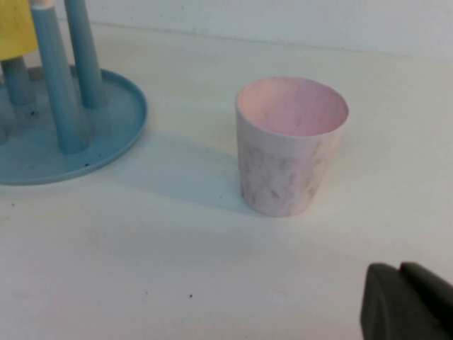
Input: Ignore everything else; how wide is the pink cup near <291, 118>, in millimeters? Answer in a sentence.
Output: A gripper closing on the pink cup near <291, 118> needs an opening of about 70 millimeters.
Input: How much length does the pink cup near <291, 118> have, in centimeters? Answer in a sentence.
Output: Physically, the pink cup near <291, 118> is about 10.7 centimeters in length.
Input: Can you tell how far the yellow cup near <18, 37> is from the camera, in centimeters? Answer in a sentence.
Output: The depth of the yellow cup near <18, 37> is 38.7 centimeters.
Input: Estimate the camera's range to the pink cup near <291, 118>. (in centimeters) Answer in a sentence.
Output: Seen from the camera, the pink cup near <291, 118> lies at a depth of 33.8 centimeters.
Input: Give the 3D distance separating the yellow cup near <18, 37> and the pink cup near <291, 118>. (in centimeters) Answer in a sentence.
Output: The pink cup near <291, 118> lies at a distance from the yellow cup near <18, 37> of about 25.8 centimeters.
